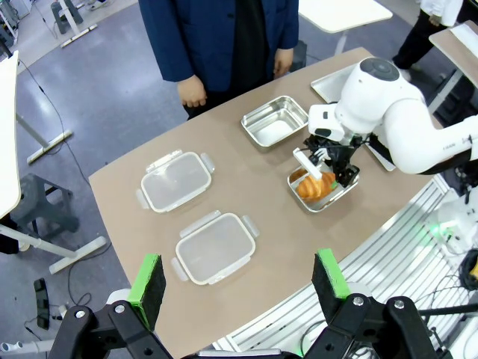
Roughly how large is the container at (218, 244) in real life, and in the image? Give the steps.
True size ≈ 23.8 cm
Edge pixels: (175, 271), (253, 223)
Apparent size = sqrt((253 - 175)^2 + (271 - 223)^2) = 92 px
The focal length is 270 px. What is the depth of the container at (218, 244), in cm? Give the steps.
Depth = focal length * true size / apparent size = 270 * 23.8 / 92 = 69.8 cm
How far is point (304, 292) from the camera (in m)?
0.751
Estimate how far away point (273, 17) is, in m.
0.675
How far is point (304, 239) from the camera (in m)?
0.687
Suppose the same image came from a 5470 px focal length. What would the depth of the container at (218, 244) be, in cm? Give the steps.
Depth = focal length * true size / apparent size = 5470 * 23.8 / 92 = 1415.1 cm
